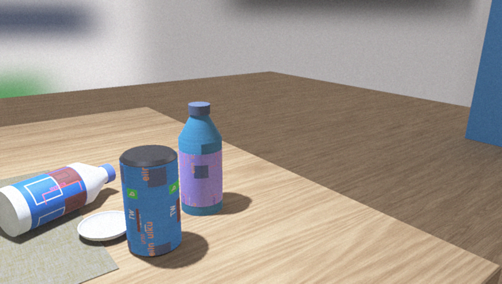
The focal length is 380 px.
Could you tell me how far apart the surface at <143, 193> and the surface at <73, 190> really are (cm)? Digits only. 16
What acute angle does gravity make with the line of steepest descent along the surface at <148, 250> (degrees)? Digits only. 0
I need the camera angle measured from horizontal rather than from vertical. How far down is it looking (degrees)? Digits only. 18
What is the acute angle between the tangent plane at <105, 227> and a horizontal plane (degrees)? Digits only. 0
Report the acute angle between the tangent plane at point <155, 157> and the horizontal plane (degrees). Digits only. 1
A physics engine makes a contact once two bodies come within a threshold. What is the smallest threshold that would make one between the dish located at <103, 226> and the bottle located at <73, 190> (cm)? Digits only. 3
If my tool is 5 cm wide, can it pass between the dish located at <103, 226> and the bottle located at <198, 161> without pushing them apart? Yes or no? yes
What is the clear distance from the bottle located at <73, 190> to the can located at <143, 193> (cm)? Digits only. 10
